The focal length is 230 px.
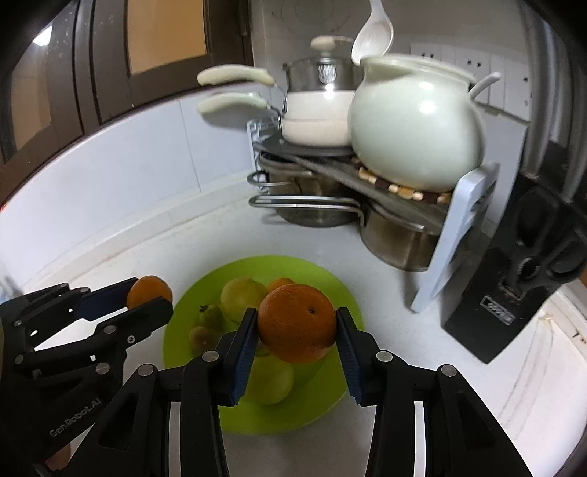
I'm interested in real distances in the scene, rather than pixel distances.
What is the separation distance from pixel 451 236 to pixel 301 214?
0.818 feet

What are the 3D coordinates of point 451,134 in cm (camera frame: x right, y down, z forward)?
(12.5, -9.5, 13.3)

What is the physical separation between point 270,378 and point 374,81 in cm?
26.9

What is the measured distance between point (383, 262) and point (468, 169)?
0.185 m

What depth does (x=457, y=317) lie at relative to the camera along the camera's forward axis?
7.59 inches

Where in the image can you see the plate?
(330, 290)

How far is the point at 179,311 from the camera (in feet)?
0.789

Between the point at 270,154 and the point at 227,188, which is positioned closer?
the point at 270,154

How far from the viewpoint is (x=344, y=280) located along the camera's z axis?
28.9 cm

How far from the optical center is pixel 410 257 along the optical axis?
0.276m

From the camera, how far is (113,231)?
13.62 inches

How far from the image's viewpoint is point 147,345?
22.0 centimetres

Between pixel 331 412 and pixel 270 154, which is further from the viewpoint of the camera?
pixel 270 154

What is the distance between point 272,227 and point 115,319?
12.55 inches

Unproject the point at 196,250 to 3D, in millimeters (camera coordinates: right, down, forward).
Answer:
(-171, -4, 358)

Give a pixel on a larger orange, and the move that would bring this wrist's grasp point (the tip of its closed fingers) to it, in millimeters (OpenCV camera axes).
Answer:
(297, 323), offset (-1, -5, -32)

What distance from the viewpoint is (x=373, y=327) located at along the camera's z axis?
0.764ft

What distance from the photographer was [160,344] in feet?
0.735
